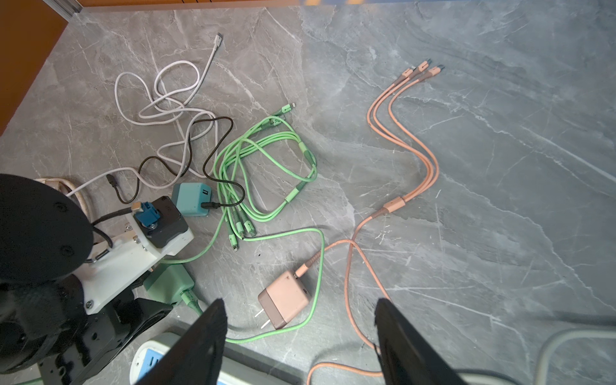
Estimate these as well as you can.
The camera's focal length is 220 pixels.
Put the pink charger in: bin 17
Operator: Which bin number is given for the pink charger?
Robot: Bin 17
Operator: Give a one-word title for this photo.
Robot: Cables
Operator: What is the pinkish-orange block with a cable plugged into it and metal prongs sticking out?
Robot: It is a plug-in charger for a cable.
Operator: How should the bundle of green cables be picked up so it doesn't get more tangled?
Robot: Gently, holding the whole bundle together.
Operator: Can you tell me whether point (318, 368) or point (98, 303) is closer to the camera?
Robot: point (98, 303)
